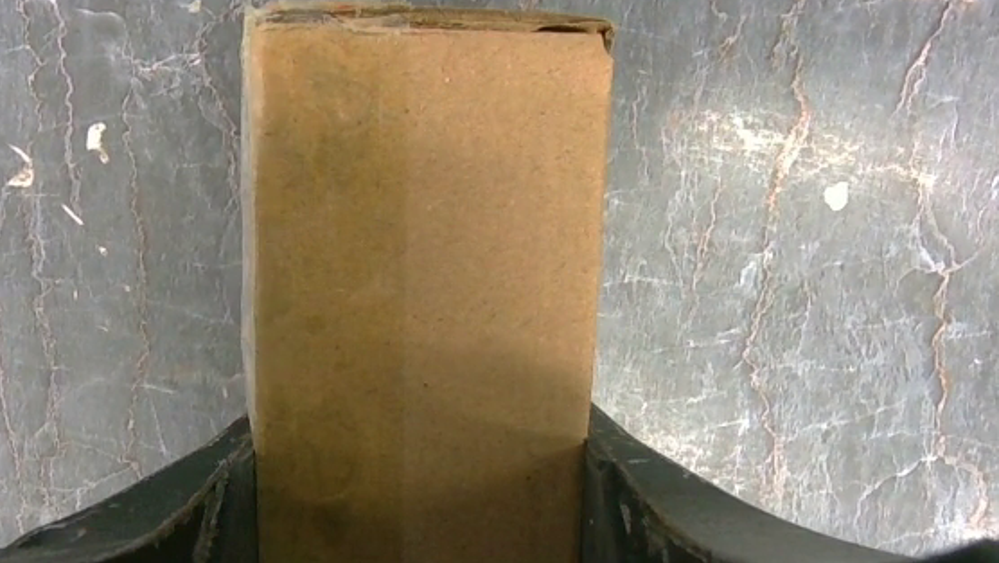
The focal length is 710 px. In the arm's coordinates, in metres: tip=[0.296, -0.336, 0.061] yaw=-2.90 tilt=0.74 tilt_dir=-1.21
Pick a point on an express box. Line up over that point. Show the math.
Express box: pixel (421, 330)
Spot straight below the gripper: (424, 405)
Offset right in the image ≈ 0.005 m
Offset up in the image ≈ 0.023 m
Image right, in the arm's axes = (cos(yaw), sin(yaw)) = (cos(-2.90), sin(-2.90)) = (-0.971, -0.239)
Image up, in the arm's axes = (-sin(yaw), cos(yaw)) = (0.239, -0.971)
Move = offset right × image right + offset up × image up = 0.005 × (-0.971, -0.239) + 0.023 × (0.239, -0.971) = (0.001, -0.024) m
Goal = tip + move = (0.296, -0.336) + (0.001, -0.024) = (0.297, -0.360) m
Distance to move = √(0.001² + (-0.024)²) = 0.024 m
Lined up to begin with (within 0.02 m)? 0.024 ≥ 0.02, so no
